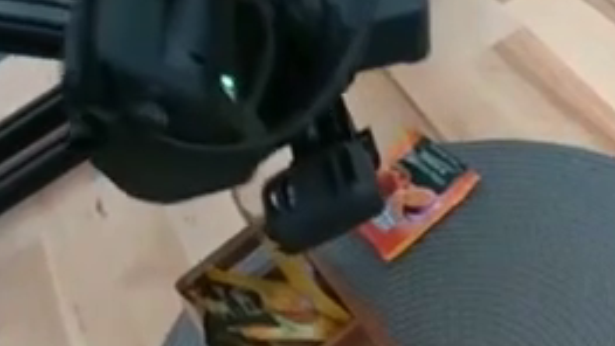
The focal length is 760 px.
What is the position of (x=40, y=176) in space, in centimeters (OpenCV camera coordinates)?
(-19.9, 0.6, 61.5)

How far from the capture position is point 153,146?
0.273 m

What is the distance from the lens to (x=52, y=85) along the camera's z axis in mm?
685

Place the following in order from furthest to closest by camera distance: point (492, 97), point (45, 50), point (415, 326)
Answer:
point (45, 50)
point (492, 97)
point (415, 326)

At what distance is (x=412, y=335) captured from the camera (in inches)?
16.16

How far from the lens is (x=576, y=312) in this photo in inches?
14.95

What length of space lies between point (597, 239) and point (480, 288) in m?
0.070

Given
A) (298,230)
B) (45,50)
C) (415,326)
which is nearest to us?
(298,230)

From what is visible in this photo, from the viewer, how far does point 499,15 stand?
53.6 centimetres

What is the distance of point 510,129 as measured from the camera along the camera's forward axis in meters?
0.471

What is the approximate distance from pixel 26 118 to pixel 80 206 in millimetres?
102

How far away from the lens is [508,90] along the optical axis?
0.492 meters

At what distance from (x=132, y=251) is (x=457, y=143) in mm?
234

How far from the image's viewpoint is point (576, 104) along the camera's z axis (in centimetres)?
46.3

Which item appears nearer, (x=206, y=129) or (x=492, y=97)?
(x=206, y=129)

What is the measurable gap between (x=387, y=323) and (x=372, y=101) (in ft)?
0.571

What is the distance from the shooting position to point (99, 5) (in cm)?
25.3

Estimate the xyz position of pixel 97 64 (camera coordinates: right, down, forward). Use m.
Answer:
(-0.062, -0.032, 0.248)

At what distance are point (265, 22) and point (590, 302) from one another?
22.1 centimetres

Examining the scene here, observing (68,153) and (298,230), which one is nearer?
(298,230)

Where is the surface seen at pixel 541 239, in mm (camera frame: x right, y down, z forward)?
(133, 37, 415)

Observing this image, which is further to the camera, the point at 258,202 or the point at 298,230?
the point at 258,202

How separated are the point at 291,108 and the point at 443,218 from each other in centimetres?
18.3
